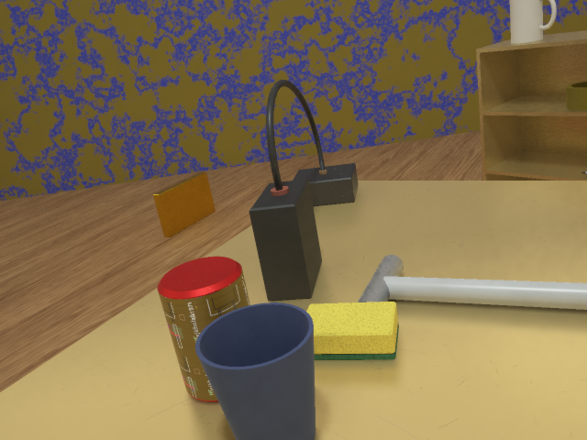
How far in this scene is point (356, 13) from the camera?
356.0 centimetres

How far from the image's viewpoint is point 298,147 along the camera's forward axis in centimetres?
391.3

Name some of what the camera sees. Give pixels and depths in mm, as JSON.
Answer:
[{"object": "sponge", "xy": [355, 331], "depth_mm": 484}]

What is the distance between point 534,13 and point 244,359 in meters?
1.145

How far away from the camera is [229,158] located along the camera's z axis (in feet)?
13.080

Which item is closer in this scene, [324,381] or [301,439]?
[301,439]

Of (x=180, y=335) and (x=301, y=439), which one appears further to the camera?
(x=180, y=335)

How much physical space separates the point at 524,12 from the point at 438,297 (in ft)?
3.118

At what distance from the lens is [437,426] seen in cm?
39.8

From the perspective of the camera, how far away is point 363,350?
485 mm

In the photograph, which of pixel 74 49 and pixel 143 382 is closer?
pixel 143 382

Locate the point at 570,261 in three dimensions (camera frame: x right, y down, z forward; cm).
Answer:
(30.7, 4.6, 59.4)

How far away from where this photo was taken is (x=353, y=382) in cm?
46.2

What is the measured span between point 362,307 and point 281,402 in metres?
0.178

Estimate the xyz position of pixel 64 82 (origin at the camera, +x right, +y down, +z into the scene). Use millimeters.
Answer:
(-1661, -1002, 3892)

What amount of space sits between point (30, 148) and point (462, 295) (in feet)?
13.835

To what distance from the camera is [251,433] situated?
14.81 inches

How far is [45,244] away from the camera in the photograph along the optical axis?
3.002 metres
